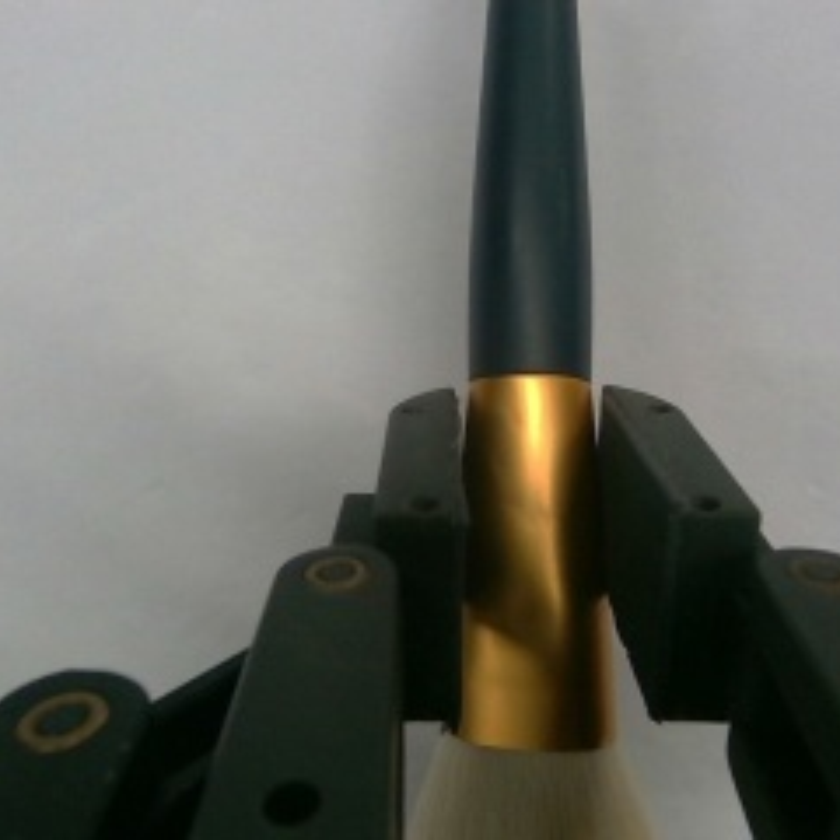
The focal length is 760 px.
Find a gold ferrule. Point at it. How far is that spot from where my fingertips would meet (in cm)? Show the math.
Where the fingertips would meet: at (517, 463), depth ≈ 11.2 cm
Gold ferrule: at (537, 691), depth ≈ 8.5 cm
Ahead = object depth - fingertip depth = 8.5 - 11.2 = -2.7 cm
Right of the fingertips ≈ 0.0 cm
Down from the fingertips ≈ 2.4 cm
Distance = √(ahead² + right² + down²) = √((-2.7)² + 0.0² + 2.4²) = 3.6 cm
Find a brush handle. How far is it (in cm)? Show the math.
Location: (526, 250)
Opposite edges: (477, 189), (586, 189)
Span in the image = 586 - 477 = 109 px
Actual span ≈ 1.4 cm
Depth = focal length · actual span / span in the image = 760 · 1.4 / 109 = 9.8 cm
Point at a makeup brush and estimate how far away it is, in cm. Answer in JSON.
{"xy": [526, 778], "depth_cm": 8.3}
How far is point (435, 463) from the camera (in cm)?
8.5
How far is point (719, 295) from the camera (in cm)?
14.2
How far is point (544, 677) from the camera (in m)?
0.085
